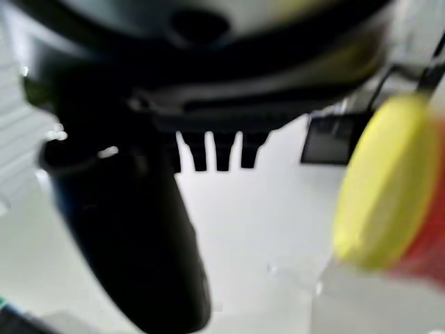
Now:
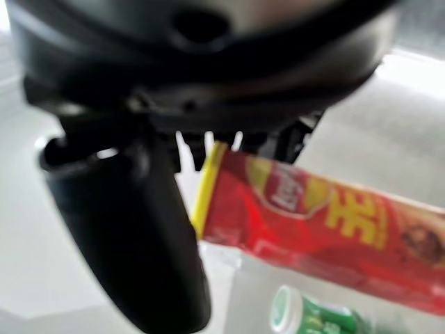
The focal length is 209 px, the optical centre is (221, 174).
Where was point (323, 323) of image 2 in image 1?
out of view
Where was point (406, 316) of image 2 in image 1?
out of view
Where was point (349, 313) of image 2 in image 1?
out of view
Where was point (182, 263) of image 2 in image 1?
on the gripper
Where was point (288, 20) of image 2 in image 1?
on the gripper
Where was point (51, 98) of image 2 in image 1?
on the gripper
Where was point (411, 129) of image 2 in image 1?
out of view
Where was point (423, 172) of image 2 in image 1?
out of view
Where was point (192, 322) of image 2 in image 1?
on the gripper
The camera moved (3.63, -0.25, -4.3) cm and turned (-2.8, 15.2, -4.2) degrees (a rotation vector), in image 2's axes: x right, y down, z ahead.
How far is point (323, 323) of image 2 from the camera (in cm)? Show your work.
Match in image 1: out of view, so can't triangulate
Depth ≈ 21.9 cm
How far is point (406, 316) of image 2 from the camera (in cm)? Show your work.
Match in image 1: out of view, so can't triangulate
Depth ≈ 20.6 cm
